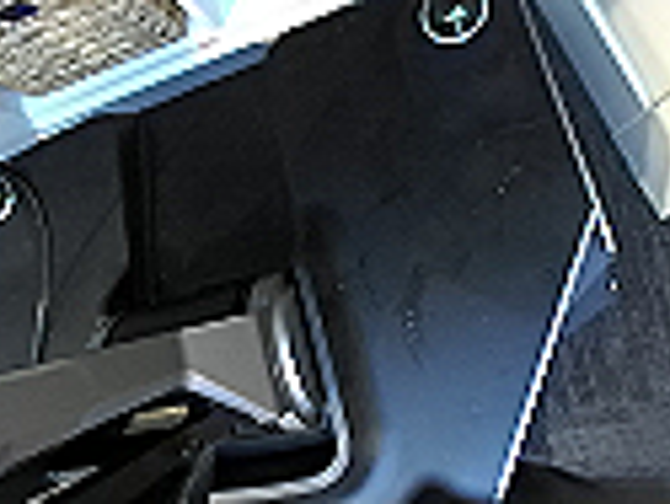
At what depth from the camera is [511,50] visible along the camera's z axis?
40.4 centimetres

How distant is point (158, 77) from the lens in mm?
716

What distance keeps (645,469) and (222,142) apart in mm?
646

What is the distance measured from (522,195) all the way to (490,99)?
0.281 feet

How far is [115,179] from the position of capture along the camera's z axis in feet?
1.625

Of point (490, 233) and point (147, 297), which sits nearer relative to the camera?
point (490, 233)

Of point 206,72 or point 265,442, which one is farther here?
point 206,72

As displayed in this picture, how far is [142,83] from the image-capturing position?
28.40 inches

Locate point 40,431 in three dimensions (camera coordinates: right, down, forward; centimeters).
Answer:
(-10.7, 6.5, 15.7)

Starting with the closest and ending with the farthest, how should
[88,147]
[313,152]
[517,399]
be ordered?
[517,399]
[313,152]
[88,147]

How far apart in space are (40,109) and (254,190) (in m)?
0.533

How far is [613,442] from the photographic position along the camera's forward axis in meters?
0.630

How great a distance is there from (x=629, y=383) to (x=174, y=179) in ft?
2.014

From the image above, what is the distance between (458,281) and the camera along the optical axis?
390 millimetres

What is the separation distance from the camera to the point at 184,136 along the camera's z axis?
52.6 centimetres

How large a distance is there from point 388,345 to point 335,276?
0.243ft

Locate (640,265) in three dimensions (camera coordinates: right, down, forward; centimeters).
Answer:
(38.1, 1.7, 63.3)

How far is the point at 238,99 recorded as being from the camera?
517 mm

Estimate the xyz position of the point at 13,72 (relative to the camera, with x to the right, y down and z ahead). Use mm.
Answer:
(-481, -270, 651)

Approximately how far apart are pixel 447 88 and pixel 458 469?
310 millimetres

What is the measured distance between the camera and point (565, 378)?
0.646m

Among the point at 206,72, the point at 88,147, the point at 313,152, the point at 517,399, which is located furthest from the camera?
the point at 206,72

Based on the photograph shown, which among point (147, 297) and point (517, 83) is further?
point (147, 297)
